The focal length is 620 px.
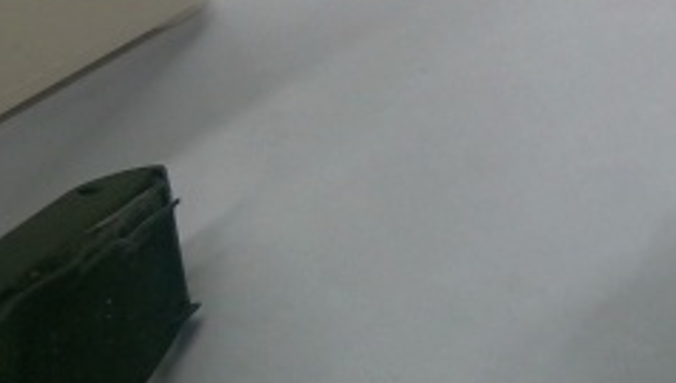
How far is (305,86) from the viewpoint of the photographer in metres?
0.113

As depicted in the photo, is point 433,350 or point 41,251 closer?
point 41,251

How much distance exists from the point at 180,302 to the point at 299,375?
20 mm

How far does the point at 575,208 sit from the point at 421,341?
3.3cm

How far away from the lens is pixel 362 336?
92 millimetres

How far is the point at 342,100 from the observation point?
110 millimetres

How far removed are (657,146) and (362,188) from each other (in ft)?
0.168

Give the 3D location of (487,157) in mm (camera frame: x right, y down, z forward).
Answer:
(25, -6, 102)

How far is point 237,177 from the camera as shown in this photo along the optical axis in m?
0.106

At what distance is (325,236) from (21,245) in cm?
4.4

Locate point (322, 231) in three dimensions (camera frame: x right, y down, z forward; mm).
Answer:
(-2, 6, 100)

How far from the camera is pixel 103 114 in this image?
0.377 ft

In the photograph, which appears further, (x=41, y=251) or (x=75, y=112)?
(x=75, y=112)

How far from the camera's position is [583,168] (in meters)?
0.099

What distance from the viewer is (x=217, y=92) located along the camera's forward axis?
11.4 cm

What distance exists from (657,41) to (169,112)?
9.0 centimetres

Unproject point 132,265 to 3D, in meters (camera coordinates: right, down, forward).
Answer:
(-0.023, 0.009, 0.075)

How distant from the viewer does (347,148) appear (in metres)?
0.106

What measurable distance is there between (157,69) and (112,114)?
0.011m

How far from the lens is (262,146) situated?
108 mm

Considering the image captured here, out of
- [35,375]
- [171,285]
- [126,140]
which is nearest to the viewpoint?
[35,375]

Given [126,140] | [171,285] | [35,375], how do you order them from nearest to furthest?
[35,375] < [171,285] < [126,140]

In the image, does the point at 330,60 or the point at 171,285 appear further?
the point at 330,60
